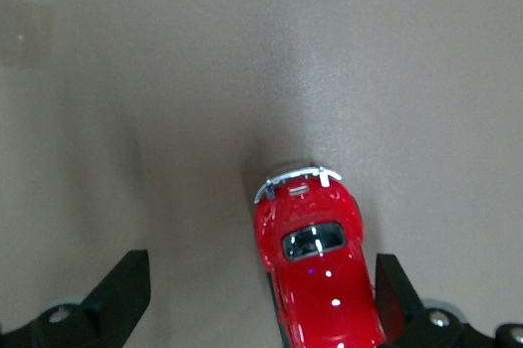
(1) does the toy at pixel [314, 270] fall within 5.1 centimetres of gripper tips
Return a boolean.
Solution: True
